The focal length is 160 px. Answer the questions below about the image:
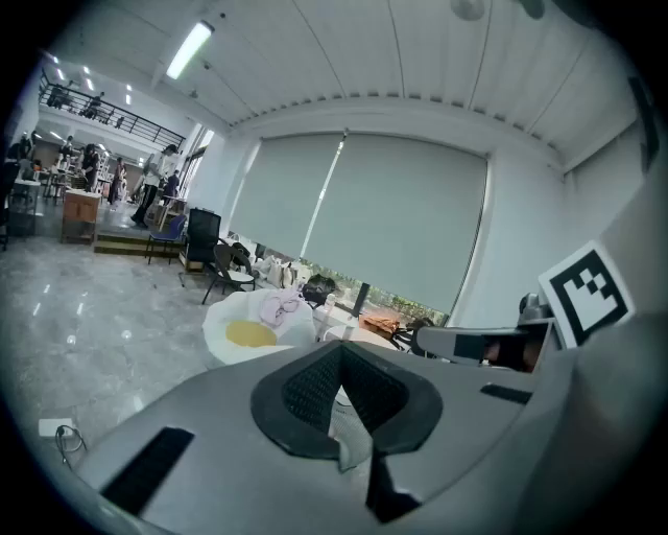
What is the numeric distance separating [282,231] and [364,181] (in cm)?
118.1

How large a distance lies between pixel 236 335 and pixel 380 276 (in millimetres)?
1335

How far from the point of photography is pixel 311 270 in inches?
87.56

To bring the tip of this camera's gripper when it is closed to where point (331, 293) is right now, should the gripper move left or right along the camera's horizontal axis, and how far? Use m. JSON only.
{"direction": "left", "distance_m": 0.068}

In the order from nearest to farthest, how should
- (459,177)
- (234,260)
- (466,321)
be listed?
(466,321), (459,177), (234,260)

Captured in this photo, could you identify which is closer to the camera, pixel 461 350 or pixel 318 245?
pixel 461 350

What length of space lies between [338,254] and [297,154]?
1604mm

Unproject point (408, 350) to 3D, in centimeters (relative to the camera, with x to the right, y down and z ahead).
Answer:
(61.5, 72.5, 118.5)

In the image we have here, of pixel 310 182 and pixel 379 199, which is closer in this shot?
pixel 379 199

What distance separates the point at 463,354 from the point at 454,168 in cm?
191.8

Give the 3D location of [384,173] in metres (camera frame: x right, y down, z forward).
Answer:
(0.513, -0.990, 1.510)

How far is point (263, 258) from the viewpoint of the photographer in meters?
2.24

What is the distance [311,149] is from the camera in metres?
1.85

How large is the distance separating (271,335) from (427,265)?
1489mm

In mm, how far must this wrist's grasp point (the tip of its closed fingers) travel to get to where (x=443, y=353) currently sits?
98

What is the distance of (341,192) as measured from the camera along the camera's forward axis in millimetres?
1681

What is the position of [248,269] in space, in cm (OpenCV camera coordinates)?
(-107.8, 3.7, 178.4)

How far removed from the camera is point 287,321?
1.19 meters

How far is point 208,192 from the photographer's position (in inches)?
97.32

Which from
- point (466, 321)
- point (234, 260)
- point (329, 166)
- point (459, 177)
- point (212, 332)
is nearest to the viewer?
point (212, 332)

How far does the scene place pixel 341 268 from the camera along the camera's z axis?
5.433 ft

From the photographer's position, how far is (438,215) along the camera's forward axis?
131.8cm

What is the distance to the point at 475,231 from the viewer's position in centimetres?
118.7

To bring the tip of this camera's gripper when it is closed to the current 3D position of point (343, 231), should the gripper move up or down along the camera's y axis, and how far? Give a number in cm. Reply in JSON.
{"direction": "up", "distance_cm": 42.5}

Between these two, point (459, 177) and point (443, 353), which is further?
point (459, 177)

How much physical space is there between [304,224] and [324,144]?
113.4 centimetres

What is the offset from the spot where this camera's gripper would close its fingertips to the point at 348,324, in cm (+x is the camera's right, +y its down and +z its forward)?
(9.7, 49.1, 129.9)
